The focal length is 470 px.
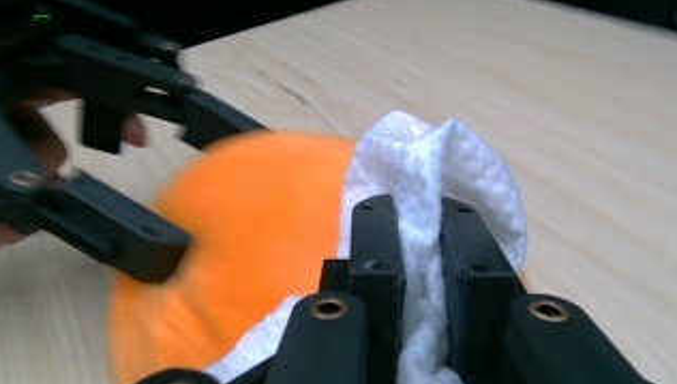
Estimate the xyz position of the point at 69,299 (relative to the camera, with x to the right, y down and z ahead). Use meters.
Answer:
(-0.140, 0.056, 0.248)

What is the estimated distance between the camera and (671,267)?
0.221 meters

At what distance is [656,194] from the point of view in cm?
26.3

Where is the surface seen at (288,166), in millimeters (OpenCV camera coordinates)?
(-15, -8, 146)

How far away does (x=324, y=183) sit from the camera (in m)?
0.135

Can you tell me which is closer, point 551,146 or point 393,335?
point 393,335

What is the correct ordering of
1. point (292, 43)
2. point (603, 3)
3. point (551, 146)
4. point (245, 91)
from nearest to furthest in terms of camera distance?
point (551, 146) → point (245, 91) → point (292, 43) → point (603, 3)

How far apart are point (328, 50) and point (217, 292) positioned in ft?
1.304

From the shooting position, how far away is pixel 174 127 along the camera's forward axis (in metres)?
0.382

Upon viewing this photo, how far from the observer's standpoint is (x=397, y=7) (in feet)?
1.845

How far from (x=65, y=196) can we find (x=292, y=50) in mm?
386

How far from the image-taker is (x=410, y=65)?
0.430 metres

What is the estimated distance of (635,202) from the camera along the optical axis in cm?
25.9

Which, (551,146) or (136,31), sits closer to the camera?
(136,31)

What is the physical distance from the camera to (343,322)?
6.5 centimetres

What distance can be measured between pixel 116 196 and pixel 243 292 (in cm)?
4.6

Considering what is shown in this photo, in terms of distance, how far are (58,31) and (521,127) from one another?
0.924ft

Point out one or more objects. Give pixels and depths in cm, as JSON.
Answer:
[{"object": "white wipe", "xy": [435, 264], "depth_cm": 8.8}]
